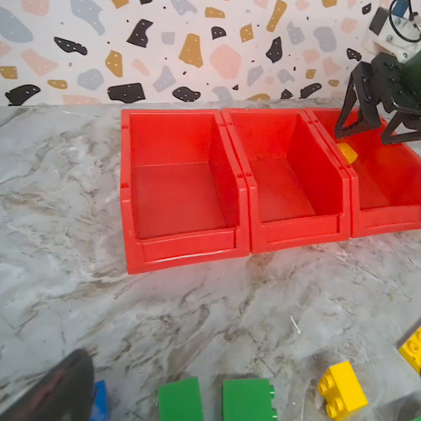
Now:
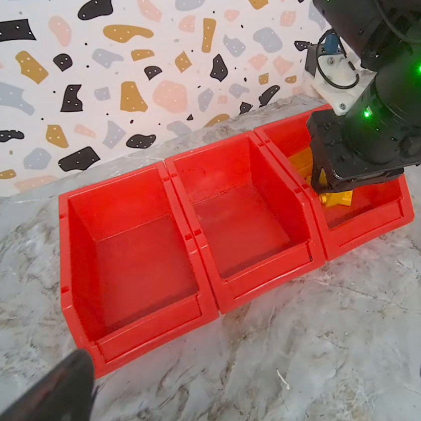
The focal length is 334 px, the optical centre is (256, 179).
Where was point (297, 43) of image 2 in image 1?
[349, 51]
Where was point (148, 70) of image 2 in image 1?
[215, 30]
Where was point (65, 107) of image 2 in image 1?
[131, 39]
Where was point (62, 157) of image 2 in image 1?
[112, 85]
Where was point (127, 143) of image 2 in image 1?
[174, 92]
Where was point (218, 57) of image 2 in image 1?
[278, 39]
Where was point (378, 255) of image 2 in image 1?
[392, 249]
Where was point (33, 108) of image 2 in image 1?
[104, 30]
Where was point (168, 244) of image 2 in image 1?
[203, 187]
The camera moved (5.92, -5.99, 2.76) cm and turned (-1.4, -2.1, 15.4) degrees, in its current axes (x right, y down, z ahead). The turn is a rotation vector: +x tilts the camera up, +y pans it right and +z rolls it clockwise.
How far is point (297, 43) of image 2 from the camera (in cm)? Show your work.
Match in image 1: (349, 51)
Lens distortion: small, but non-square pixels can throw off triangulation
Depth by eye ≈ 61.5 cm
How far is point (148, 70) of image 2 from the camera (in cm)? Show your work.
Match in image 1: (215, 30)
Lens distortion: small, but non-square pixels can throw off triangulation
Depth by eye ≈ 51.7 cm
